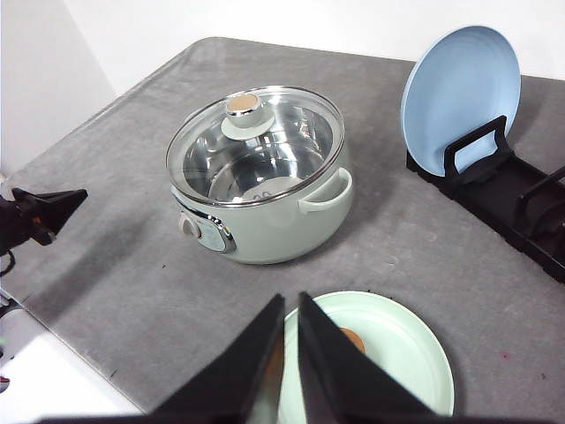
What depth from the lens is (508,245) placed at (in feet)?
1.662

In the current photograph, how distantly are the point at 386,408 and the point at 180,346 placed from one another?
475mm

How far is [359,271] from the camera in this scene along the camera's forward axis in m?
0.521

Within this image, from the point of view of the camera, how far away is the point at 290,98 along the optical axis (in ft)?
1.896

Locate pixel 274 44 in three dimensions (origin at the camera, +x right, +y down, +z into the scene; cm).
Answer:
(-4.0, -41.5, 100.1)

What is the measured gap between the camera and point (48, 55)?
1.379 m

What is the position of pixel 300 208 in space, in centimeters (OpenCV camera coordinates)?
(1.2, -0.3, 46.3)

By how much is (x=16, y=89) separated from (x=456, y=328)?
1507 millimetres

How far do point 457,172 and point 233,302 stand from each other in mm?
356

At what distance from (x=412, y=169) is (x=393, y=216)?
9.7 cm

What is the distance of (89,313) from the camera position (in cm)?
55.7

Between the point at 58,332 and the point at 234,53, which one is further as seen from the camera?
the point at 234,53

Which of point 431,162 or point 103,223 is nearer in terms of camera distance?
point 431,162

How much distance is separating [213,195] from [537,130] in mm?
513

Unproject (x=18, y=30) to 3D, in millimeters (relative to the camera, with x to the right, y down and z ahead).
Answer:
(-873, -581, 1280)

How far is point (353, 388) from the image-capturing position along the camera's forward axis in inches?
2.89

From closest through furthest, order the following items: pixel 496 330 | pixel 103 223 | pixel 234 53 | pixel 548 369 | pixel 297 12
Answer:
pixel 548 369
pixel 496 330
pixel 103 223
pixel 297 12
pixel 234 53

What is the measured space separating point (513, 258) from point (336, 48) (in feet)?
2.063

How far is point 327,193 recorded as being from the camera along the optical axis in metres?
0.475

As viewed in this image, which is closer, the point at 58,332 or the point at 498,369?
the point at 498,369

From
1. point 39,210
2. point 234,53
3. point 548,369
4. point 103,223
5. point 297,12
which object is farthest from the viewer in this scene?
point 234,53

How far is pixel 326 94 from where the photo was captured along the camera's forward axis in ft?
2.654

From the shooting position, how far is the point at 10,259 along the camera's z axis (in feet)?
2.130
